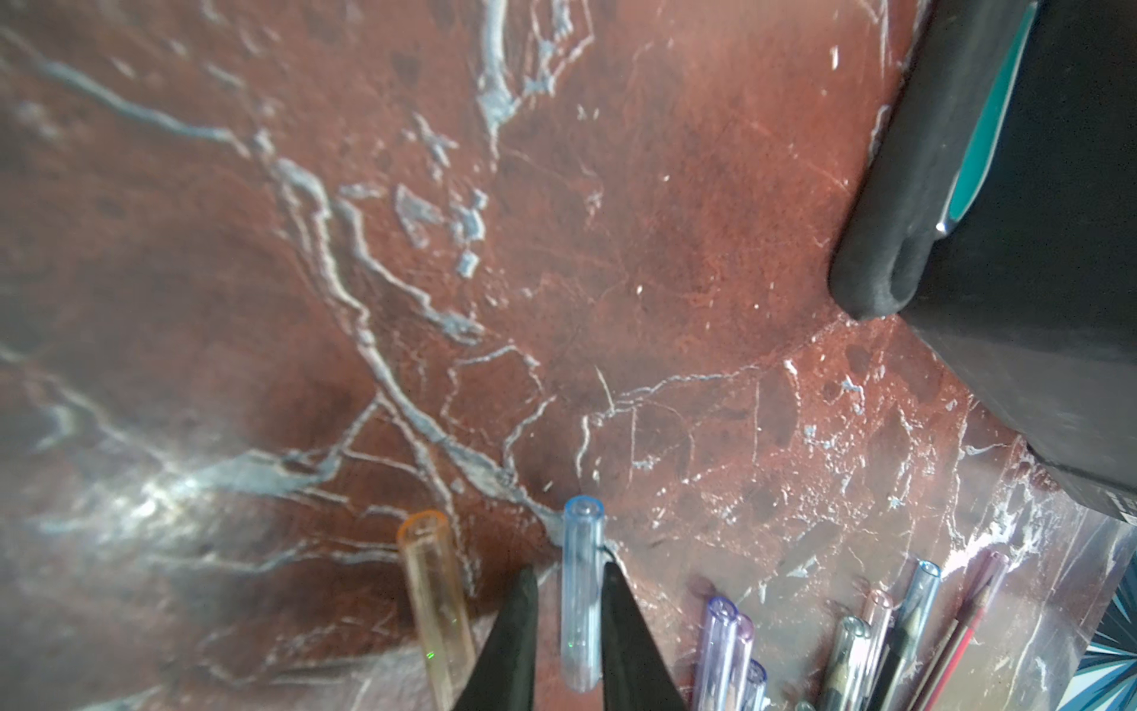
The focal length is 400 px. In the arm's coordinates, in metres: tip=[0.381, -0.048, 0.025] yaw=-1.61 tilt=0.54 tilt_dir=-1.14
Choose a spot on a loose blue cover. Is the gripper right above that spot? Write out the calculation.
Loose blue cover: pixel (582, 591)
Where the gripper would land: (566, 577)
Offset right in the image: about 0.004 m
Offset up in the image: about -0.004 m
Image right, in the arm's axes = (cos(yaw), sin(yaw)) = (cos(-1.61), sin(-1.61)) = (-0.039, -0.999)
Image up, in the arm's axes = (-sin(yaw), cos(yaw)) = (0.999, -0.039)
Move = offset right * image right + offset up * image up = 0.004 * (-0.039, -0.999) + (-0.004) * (0.999, -0.039) = (-0.004, -0.004) m
Target = tip + move = (0.381, -0.048) + (-0.004, -0.004) = (0.377, -0.052) m
Length of the move = sqrt((-0.004)^2 + (-0.004)^2) = 0.006 m
Lined up (within 0.02 m)? 0.006 < 0.02, so yes
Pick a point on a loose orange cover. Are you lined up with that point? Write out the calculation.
Loose orange cover: pixel (434, 591)
Where the gripper would land: (566, 577)
Offset right in the image: about -0.030 m
Offset up in the image: about 0.009 m (measured in the arm's xy plane; from this camera angle, the point appears below the landing spot)
Image right, in the arm's axes = (cos(yaw), sin(yaw)) = (cos(-1.61), sin(-1.61)) = (-0.039, -0.999)
Image up, in the arm's axes = (-sin(yaw), cos(yaw)) = (0.999, -0.039)
Move = offset right * image right + offset up * image up = -0.030 * (-0.039, -0.999) + 0.009 * (0.999, -0.039) = (0.010, 0.030) m
Target = tip + move = (0.381, -0.048) + (0.010, 0.030) = (0.391, -0.018) m
Length of the move = sqrt(0.010^2 + 0.030^2) = 0.032 m
Lined up (within 0.02 m)? 0.032 >= 0.02, so no
